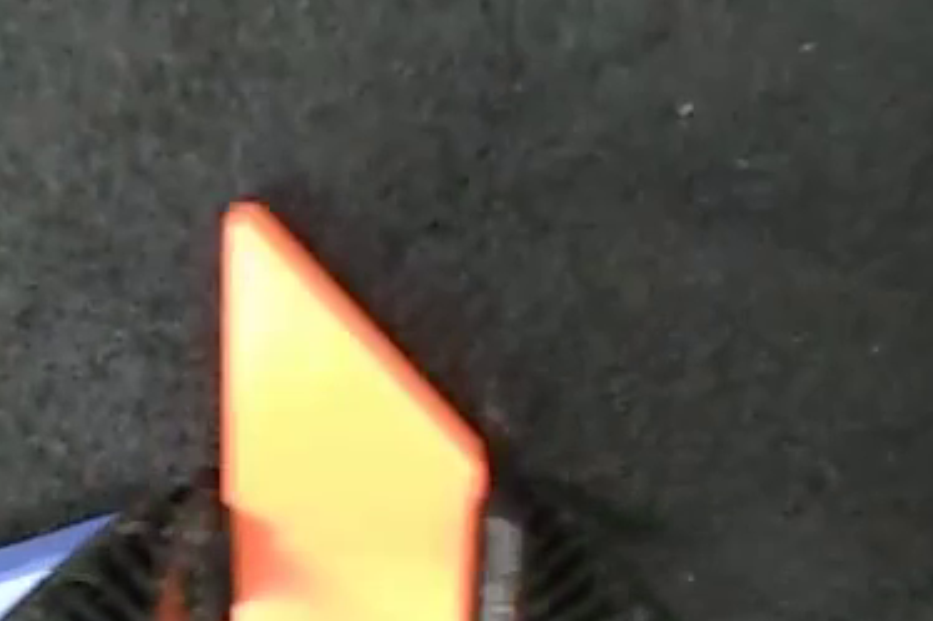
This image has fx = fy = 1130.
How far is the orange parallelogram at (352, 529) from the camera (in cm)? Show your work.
Physical size ≈ 2.6 cm
Opposite edges: (233, 529), (480, 529)
Size in pixels = 480 − 233 = 247 px
Depth = focal length × physical size / size in pixels = 1130 × 2.6 / 247 = 11.9 cm
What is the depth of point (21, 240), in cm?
11.3
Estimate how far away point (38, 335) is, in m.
0.117
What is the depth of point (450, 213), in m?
0.111
